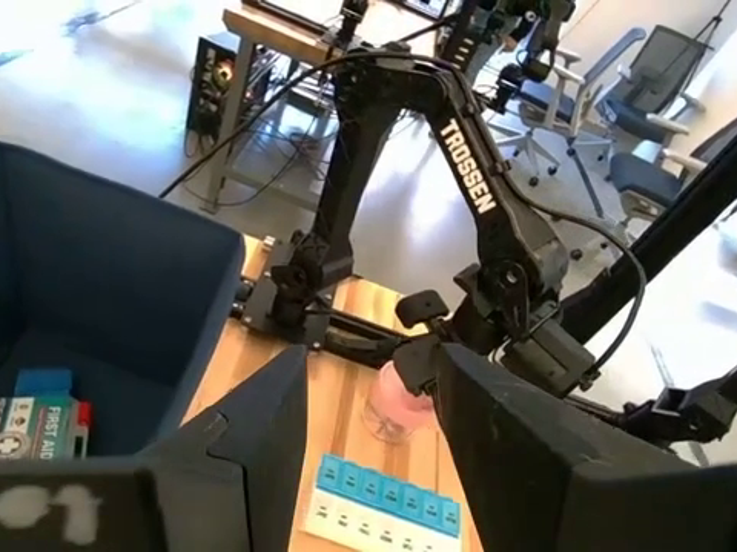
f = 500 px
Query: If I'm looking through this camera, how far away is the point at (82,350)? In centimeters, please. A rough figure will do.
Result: About 59 cm
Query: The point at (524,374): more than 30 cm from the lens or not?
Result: Yes
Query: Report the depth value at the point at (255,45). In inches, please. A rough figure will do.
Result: About 75 in
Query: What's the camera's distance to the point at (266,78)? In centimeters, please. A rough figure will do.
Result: About 272 cm
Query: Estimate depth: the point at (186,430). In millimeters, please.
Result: About 65 mm
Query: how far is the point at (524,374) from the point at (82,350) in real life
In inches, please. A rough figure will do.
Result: About 20 in
